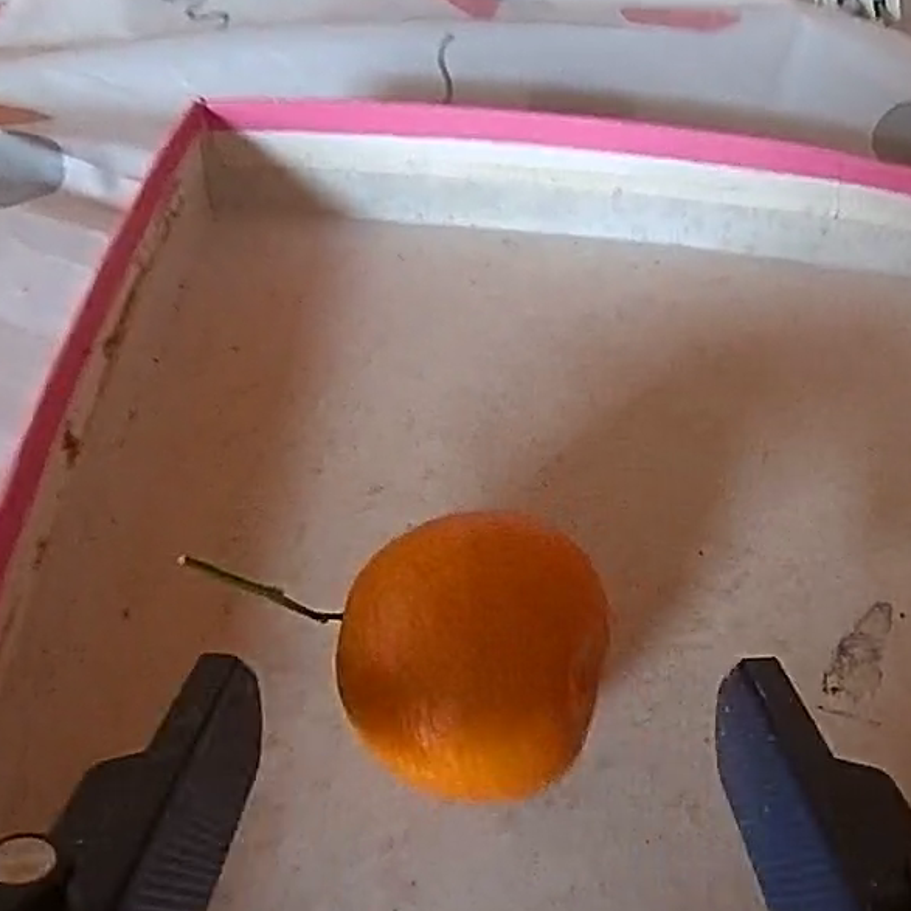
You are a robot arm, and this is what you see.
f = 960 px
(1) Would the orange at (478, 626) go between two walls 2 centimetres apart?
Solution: no
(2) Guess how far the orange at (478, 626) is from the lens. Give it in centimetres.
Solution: Its depth is about 12 centimetres.
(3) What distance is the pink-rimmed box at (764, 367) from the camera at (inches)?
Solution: That's 8 inches.
